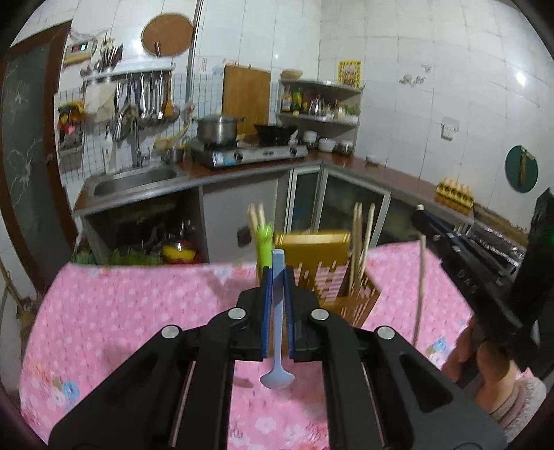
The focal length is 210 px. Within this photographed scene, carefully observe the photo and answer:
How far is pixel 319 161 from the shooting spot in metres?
1.457

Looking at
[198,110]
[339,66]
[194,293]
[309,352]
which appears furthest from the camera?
[339,66]

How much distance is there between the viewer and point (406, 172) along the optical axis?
151.1 centimetres

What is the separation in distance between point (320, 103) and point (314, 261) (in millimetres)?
1666

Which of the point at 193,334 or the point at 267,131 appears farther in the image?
the point at 267,131

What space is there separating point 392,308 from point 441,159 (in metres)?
1.512

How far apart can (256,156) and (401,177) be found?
1057 mm

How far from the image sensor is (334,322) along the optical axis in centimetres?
7.4

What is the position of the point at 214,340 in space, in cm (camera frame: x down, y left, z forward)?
(4.1, 2.1, 6.3)

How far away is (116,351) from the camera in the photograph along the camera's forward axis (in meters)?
0.213

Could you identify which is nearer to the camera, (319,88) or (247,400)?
(247,400)

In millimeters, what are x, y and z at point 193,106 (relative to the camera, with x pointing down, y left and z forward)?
(-752, 546, 1189)

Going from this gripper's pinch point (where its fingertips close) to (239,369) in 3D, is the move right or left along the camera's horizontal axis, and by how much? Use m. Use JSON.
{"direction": "left", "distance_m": 0.052}

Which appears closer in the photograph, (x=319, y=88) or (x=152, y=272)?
(x=152, y=272)

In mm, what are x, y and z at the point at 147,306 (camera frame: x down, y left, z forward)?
(152, 231, 309)

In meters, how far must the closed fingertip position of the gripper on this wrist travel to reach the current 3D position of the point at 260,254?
0.124

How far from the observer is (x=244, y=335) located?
0.072 m

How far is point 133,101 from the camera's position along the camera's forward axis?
904mm

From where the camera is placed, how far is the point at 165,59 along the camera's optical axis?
916 mm

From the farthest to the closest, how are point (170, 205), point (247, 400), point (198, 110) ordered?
1. point (198, 110)
2. point (170, 205)
3. point (247, 400)

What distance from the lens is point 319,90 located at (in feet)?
5.315

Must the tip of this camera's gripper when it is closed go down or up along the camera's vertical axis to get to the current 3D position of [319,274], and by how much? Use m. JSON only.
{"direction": "down", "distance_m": 0.043}

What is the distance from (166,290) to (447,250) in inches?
16.51

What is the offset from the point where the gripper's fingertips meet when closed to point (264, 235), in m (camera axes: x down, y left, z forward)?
(-0.018, 0.014, 0.117)

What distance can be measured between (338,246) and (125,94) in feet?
4.520

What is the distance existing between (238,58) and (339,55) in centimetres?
102.3

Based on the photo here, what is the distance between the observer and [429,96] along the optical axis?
1131 millimetres
